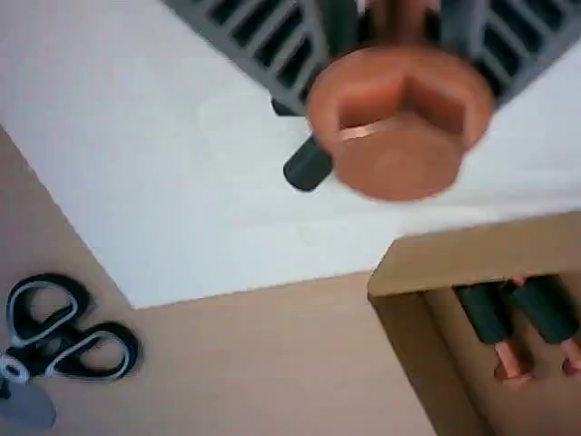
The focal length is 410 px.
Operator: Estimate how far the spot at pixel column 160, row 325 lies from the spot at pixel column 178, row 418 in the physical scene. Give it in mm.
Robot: The actual distance between the spot at pixel column 178, row 418 and the spot at pixel column 160, row 325 is close to 64 mm.
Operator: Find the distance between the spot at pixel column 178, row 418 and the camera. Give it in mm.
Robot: The spot at pixel column 178, row 418 is at a depth of 274 mm.
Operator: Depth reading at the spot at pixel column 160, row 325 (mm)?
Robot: Seen from the camera, the spot at pixel column 160, row 325 lies at a depth of 270 mm.
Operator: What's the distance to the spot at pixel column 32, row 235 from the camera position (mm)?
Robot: Seen from the camera, the spot at pixel column 32, row 235 lies at a depth of 263 mm.
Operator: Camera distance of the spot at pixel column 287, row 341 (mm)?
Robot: The range from the camera to the spot at pixel column 287, row 341 is 258 mm.
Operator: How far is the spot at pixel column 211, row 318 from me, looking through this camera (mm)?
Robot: The spot at pixel column 211, row 318 has a depth from the camera of 263 mm.
